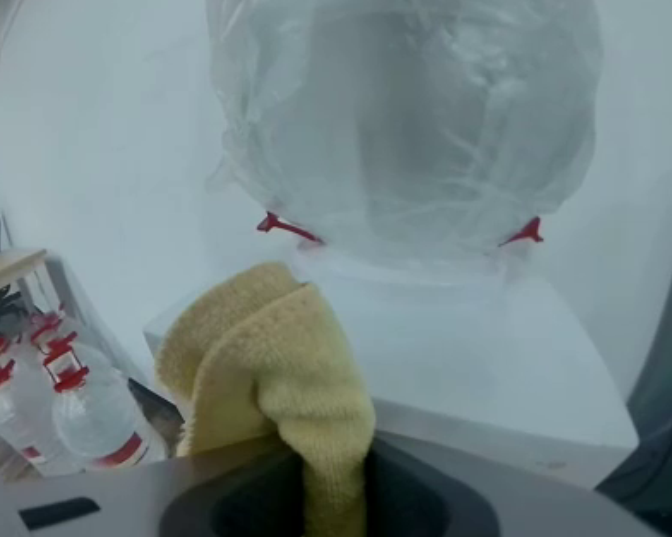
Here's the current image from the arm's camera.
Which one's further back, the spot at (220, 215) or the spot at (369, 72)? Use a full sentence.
Of the spot at (220, 215) and the spot at (369, 72), the more distant from the viewpoint is the spot at (220, 215).
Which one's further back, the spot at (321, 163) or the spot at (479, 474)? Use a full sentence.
Of the spot at (321, 163) and the spot at (479, 474), the more distant from the viewpoint is the spot at (321, 163).
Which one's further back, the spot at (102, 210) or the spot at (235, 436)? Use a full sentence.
Of the spot at (102, 210) and the spot at (235, 436), the more distant from the viewpoint is the spot at (102, 210).
